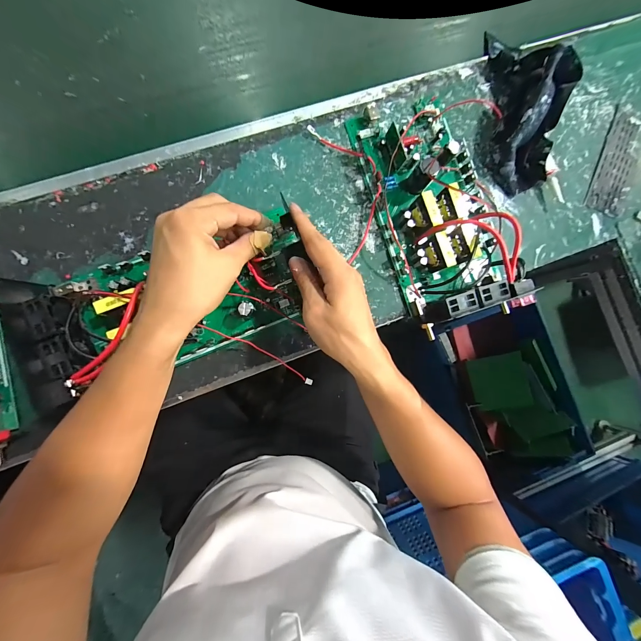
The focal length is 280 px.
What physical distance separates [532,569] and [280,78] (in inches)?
23.77

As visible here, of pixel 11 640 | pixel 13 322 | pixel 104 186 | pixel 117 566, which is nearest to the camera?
pixel 11 640

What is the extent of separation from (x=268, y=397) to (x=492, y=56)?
624 mm

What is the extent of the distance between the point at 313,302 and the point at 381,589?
0.776 ft

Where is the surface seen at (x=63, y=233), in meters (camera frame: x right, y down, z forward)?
(-0.288, -0.098, 0.320)

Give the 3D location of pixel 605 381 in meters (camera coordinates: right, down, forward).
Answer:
(1.127, 0.240, 1.125)

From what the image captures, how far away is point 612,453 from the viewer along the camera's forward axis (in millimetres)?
994

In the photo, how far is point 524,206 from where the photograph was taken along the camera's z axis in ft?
1.23

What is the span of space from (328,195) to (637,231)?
0.42 meters

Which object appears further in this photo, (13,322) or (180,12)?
(180,12)

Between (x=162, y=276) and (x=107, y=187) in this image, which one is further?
(x=107, y=187)

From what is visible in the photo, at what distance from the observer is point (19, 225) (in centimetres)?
31.8

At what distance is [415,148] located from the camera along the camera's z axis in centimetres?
36.0

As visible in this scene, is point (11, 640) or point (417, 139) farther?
point (417, 139)

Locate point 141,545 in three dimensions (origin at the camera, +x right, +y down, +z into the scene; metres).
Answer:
(-0.640, 0.802, 1.016)

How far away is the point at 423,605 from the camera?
0.707ft

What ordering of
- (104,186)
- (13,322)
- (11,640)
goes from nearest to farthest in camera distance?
(11,640)
(13,322)
(104,186)

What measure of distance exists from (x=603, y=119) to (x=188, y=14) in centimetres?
56.4

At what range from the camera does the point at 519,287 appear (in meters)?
0.32

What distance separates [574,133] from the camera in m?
0.39

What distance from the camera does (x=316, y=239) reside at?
0.25m

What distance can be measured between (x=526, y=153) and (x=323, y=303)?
0.34 meters

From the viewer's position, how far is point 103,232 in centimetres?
32.5
